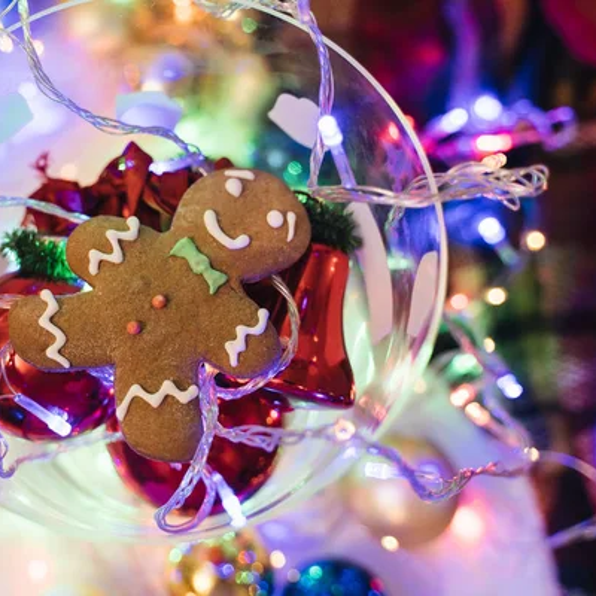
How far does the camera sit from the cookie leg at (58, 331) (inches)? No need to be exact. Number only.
13
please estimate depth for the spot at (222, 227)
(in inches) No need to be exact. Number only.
13
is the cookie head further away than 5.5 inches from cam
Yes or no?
Yes.
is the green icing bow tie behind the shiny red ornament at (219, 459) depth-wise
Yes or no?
No.
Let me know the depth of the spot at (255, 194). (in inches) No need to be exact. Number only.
13
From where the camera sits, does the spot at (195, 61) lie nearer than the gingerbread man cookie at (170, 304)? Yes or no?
No.
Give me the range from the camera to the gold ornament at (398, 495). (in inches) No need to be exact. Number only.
17
